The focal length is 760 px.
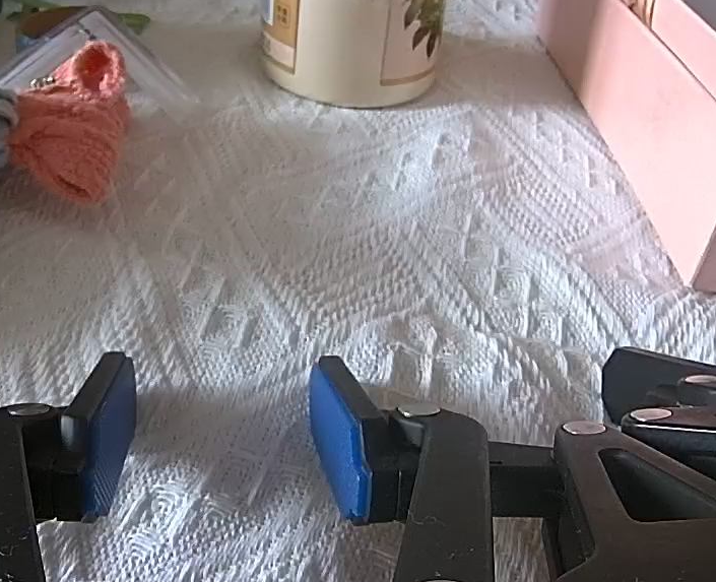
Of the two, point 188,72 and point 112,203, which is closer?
point 112,203

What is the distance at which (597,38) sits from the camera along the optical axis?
28.1cm

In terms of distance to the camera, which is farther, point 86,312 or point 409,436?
point 86,312

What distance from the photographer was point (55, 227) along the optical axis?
0.201 metres

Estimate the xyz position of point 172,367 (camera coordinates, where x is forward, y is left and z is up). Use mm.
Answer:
(172, 43, -18)

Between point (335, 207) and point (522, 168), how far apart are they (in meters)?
0.073

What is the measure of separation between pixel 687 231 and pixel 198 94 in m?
0.178

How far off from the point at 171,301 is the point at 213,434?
43 millimetres

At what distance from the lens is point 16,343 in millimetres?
168

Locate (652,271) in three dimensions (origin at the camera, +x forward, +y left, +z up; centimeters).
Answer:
(22.2, -9.2, 0.4)

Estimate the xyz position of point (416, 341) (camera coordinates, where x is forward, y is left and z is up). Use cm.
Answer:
(18.9, -1.5, -1.3)

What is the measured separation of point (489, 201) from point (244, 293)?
0.292 feet

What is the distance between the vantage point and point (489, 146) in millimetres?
263

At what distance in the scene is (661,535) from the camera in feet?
0.243

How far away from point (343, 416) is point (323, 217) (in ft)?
0.360

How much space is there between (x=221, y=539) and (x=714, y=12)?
1.168ft

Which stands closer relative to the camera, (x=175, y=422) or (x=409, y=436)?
(x=409, y=436)

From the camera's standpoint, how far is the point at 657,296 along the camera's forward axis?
21.5 cm

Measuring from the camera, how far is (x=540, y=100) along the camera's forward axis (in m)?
0.298

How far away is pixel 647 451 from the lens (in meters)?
0.096

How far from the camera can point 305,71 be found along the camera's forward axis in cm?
27.0

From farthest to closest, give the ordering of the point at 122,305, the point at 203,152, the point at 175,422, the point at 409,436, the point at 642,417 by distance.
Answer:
the point at 203,152, the point at 122,305, the point at 175,422, the point at 642,417, the point at 409,436

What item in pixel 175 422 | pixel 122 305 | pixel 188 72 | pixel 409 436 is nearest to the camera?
pixel 409 436
